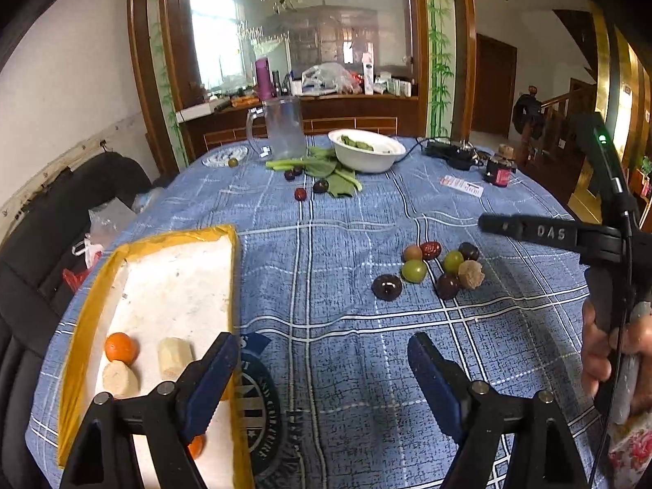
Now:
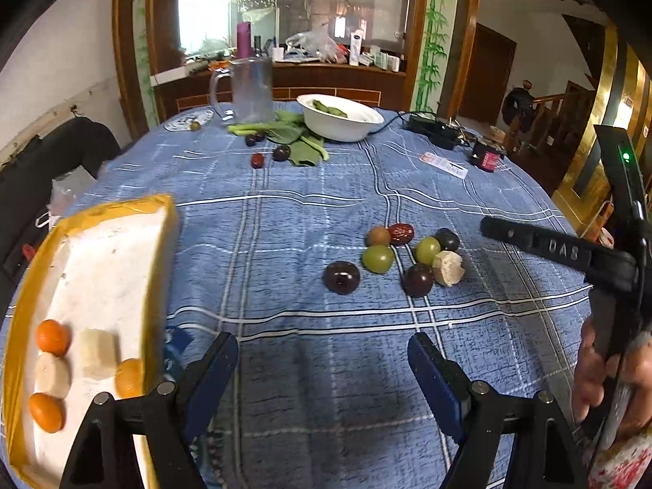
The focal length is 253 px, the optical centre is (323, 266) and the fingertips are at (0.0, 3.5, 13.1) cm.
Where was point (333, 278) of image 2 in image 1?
[381, 287]
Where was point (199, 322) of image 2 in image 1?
[274, 327]
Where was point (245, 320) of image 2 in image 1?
[311, 325]
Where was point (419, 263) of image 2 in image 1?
[447, 272]
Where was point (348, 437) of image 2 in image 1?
[402, 411]
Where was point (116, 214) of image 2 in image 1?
[177, 241]
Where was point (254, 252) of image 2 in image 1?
[311, 271]
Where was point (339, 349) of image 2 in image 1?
[390, 343]
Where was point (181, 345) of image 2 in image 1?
[257, 347]
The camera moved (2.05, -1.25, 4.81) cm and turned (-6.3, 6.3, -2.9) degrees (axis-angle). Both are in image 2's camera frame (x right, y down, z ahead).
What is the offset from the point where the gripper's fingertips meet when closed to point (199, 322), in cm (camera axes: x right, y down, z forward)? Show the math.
Same point in image 1: (274, 327)
Lens distortion: too large to triangulate
Estimated depth ≈ 16.6 cm
Right of the camera ≈ -9.1 cm
Down from the camera ≈ 4.1 cm
Offset = (right, down, depth) − fingertips = (-9.1, 4.1, 16.6) − (0.0, 3.5, 13.1) = (-9.1, 0.6, 3.5) cm
Between the fingers? no
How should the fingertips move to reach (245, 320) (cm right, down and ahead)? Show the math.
Same point in image 1: (311, 325)
Lens distortion: too large to triangulate
Estimated depth ≈ 17.6 cm
Right of the camera ≈ -5.7 cm
Down from the camera ≈ 3.9 cm
Offset = (right, down, depth) − fingertips = (-5.7, 3.9, 17.6) − (0.0, 3.5, 13.1) = (-5.7, 0.4, 4.5) cm
Between the fingers? no
